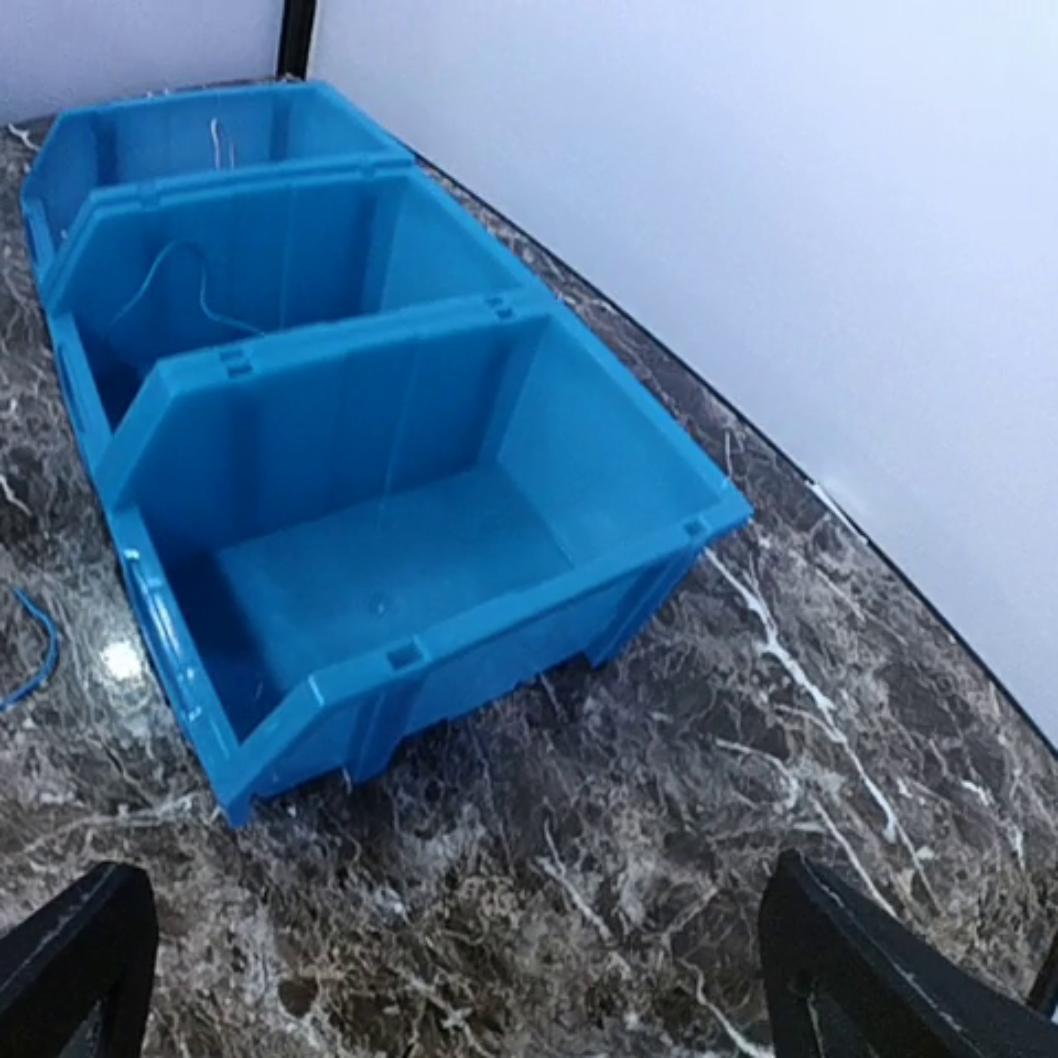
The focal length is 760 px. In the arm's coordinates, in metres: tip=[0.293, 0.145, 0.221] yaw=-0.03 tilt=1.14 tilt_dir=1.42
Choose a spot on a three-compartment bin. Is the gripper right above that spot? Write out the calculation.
Three-compartment bin: at (395, 494)
Spot straight below the gripper: (325, 997)
Gap right in the picture ≈ 0.016 m
Gap up in the picture ≈ 0.258 m
Picture right, in the arm's axes = (cos(yaw), sin(yaw)) = (cos(-0.03), sin(-0.03)) = (1.000, -0.030)
Picture up, in the arm's axes = (-sin(yaw), cos(yaw)) = (0.030, 1.000)
Move = gap right × picture right + gap up × picture up = 0.016 × (1.000, -0.030) + 0.258 × (0.030, 1.000) = (0.024, 0.258) m
Target = tip + move = (0.293, 0.145) + (0.024, 0.258) = (0.317, 0.403) m
Distance to move = √(0.024² + 0.258²) = 0.259 m
Lined up (within 0.02 m)? 0.259 ≥ 0.02, so no
